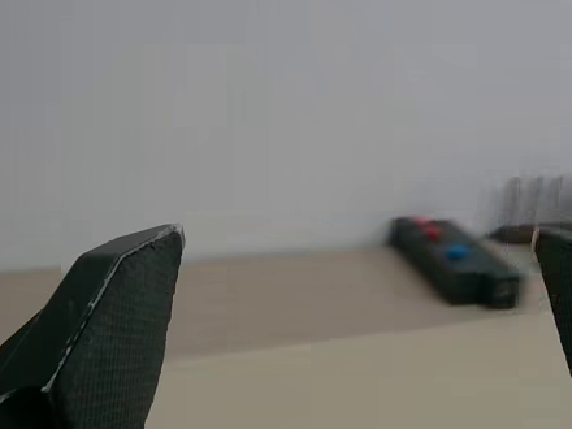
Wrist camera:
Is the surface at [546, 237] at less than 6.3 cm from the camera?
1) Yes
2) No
2) No
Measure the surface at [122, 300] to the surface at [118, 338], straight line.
0.5 cm
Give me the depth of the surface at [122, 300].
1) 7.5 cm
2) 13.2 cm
1) 7.5 cm
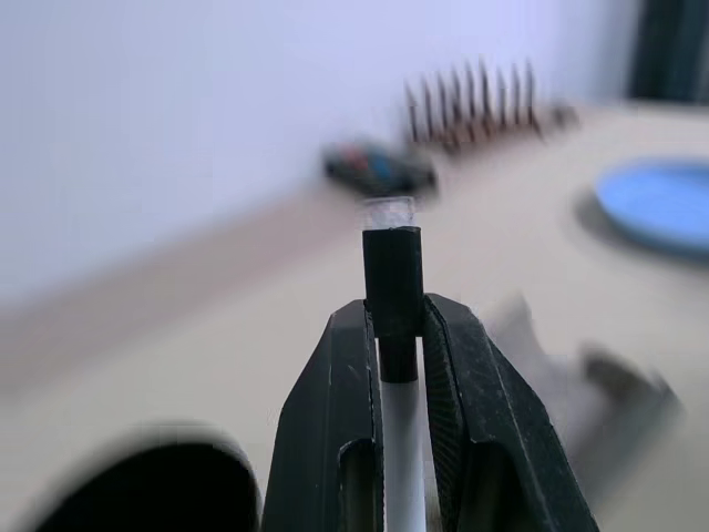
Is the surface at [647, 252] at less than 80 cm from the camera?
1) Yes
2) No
1) Yes
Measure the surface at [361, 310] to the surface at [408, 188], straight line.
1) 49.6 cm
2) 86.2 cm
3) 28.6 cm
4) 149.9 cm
1) 49.6 cm
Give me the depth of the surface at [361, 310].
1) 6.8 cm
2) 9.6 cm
2) 9.6 cm
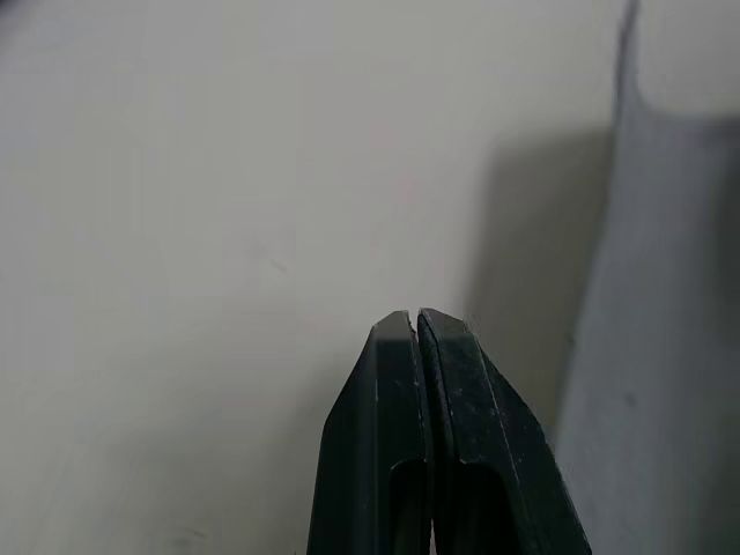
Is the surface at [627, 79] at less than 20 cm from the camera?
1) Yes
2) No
1) Yes
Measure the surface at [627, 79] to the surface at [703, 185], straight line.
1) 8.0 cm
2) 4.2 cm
2) 4.2 cm
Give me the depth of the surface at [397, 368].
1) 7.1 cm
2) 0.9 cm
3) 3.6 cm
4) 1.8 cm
1) 7.1 cm
